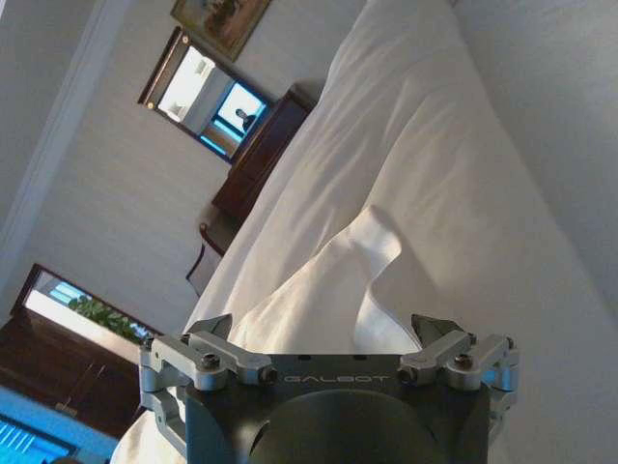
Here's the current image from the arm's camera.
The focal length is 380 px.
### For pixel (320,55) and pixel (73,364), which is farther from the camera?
I'd go with pixel (73,364).

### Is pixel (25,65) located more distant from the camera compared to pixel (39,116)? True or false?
False.

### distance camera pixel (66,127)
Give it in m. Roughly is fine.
Roughly 3.4 m.

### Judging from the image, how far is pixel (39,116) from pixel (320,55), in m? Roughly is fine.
Roughly 2.4 m.

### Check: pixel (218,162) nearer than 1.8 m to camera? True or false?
False.

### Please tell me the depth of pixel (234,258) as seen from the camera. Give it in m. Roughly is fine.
Pixel (234,258) sits about 0.6 m away.

